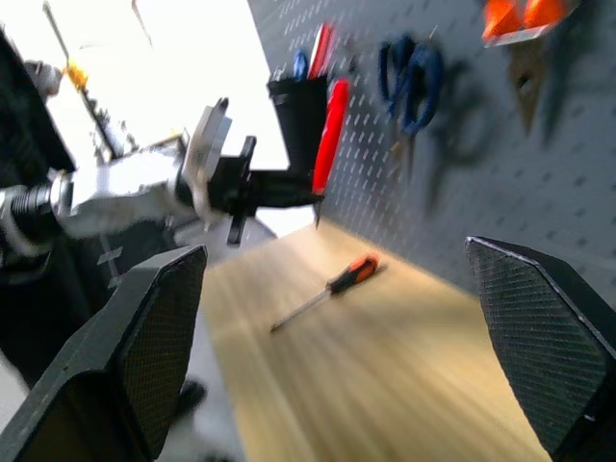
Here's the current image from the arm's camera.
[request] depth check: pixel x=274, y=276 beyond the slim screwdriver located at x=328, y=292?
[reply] yep
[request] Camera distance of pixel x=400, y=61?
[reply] 13.5 in
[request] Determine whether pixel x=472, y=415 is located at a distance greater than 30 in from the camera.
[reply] nope
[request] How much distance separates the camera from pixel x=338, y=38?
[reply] 17.6 in
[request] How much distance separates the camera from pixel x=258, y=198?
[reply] 14.7 in
